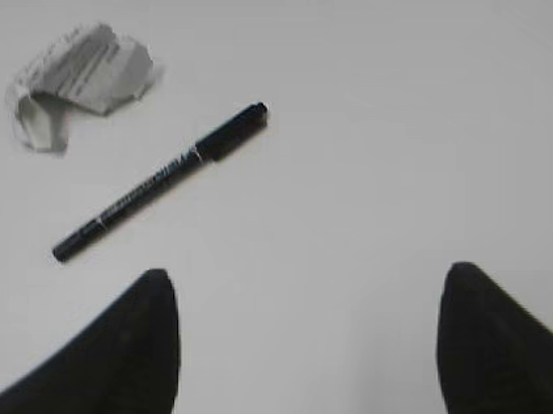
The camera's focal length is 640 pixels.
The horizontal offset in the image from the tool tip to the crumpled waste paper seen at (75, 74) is 4.9 inches left.
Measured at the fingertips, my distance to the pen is 9.6 inches.
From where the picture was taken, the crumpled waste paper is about 13.8 inches away.
